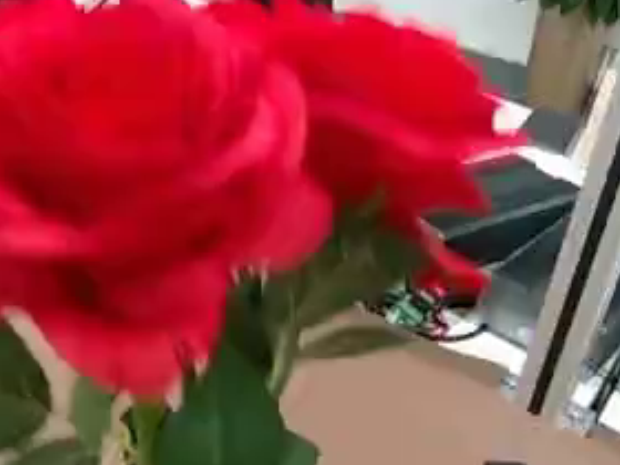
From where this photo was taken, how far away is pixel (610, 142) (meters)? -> 0.582
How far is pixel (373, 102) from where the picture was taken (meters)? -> 0.209
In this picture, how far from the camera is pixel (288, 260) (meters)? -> 0.191
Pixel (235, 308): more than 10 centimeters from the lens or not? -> yes
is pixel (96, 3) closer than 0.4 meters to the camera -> yes
